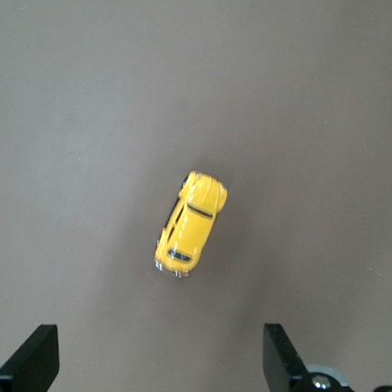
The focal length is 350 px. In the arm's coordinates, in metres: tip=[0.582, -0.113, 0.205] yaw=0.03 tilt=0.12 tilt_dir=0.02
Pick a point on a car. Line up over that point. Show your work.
Car: pixel (192, 223)
Going straight down, the gripper lands at: (150, 239)
Offset right in the image: about 0.042 m
Offset up in the image: about 0.020 m
Image right, in the arm's axes = (cos(yaw), sin(yaw)) = (cos(0.03), sin(0.03)) = (1.000, 0.030)
Image up, in the arm's axes = (-sin(yaw), cos(yaw)) = (-0.030, 1.000)
Move = offset right * image right + offset up * image up = 0.042 * (1.000, 0.030) + 0.020 * (-0.030, 1.000) = (0.041, 0.021) m
Target = tip + move = (0.582, -0.113) + (0.041, 0.021) = (0.623, -0.092) m
Length of the move = sqrt(0.041^2 + 0.021^2) = 0.046 m
Lined up before moving (within 0.02 m)? 0.046 >= 0.02, so no
